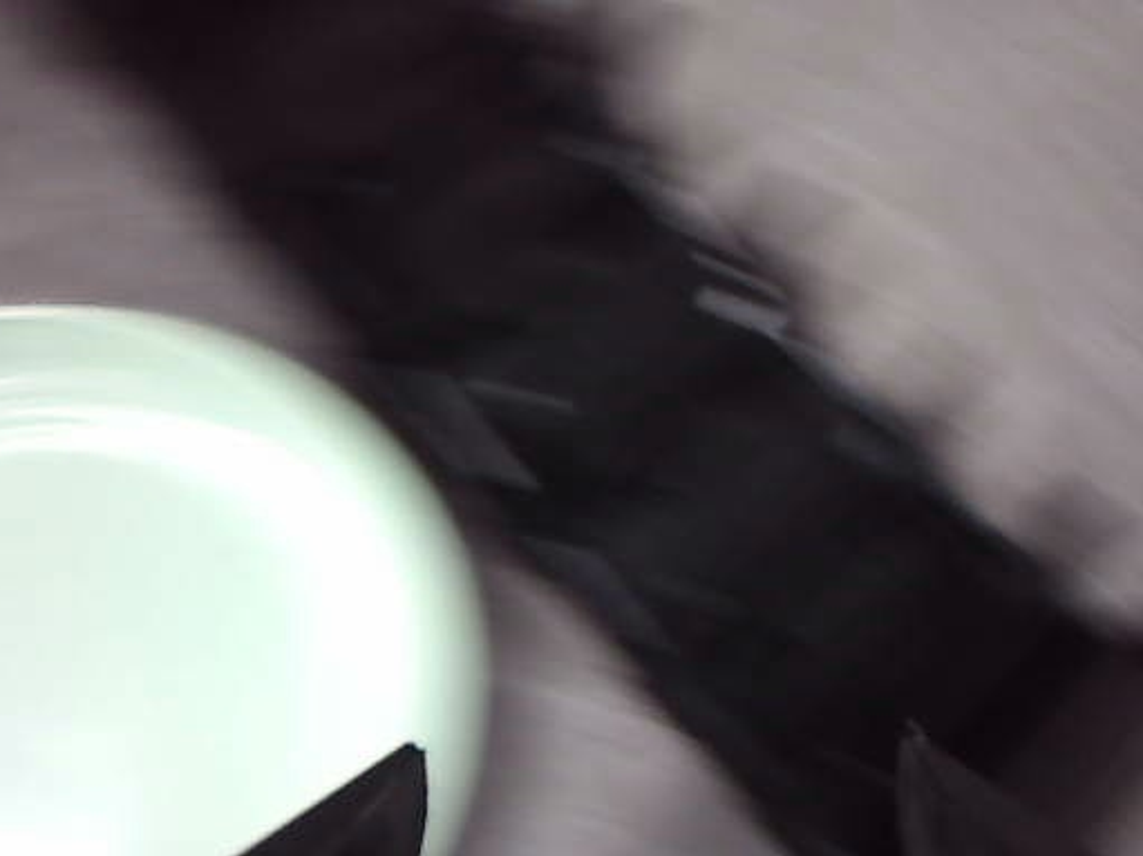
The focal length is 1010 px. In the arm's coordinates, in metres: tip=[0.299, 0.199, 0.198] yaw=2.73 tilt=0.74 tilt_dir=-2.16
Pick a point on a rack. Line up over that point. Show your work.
Rack: at (757, 562)
Spot straight below the gripper: (558, 850)
Gap right in the image ≈ 0.051 m
Gap up in the image ≈ 0.080 m
Image right, in the arm's axes = (cos(yaw), sin(yaw)) = (cos(2.73), sin(2.73)) = (-0.916, 0.400)
Image up, in the arm's axes = (-sin(yaw), cos(yaw)) = (-0.400, -0.916)
Move = gap right × image right + gap up × image up = 0.051 × (-0.916, 0.400) + 0.080 × (-0.400, -0.916) = (-0.079, -0.053) m
Target = tip + move = (0.299, 0.199) + (-0.079, -0.053) = (0.220, 0.146) m
Distance to move = √((-0.079)² + (-0.053)²) = 0.095 m
Lined up already (within 0.02 m)? 0.095 ≥ 0.02, so no
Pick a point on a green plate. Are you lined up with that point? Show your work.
Green plate: at (155, 629)
Spot straight below the gripper: (558, 850)
Gap right in the image ≈ -0.111 m
Gap up in the image ≈ 0.054 m
Image right, in the arm's axes = (cos(yaw), sin(yaw)) = (cos(2.73), sin(2.73)) = (-0.916, 0.400)
Image up, in the arm's axes = (-sin(yaw), cos(yaw)) = (-0.400, -0.916)
Move = gap right × image right + gap up × image up = -0.111 × (-0.916, 0.400) + 0.054 × (-0.400, -0.916) = (0.080, -0.094) m
Target = tip + move = (0.299, 0.199) + (0.080, -0.094) = (0.379, 0.105) m
Distance to move = √(0.080² + (-0.094)²) = 0.123 m
Lined up (within 0.02 m)? 0.123 ≥ 0.02, so no
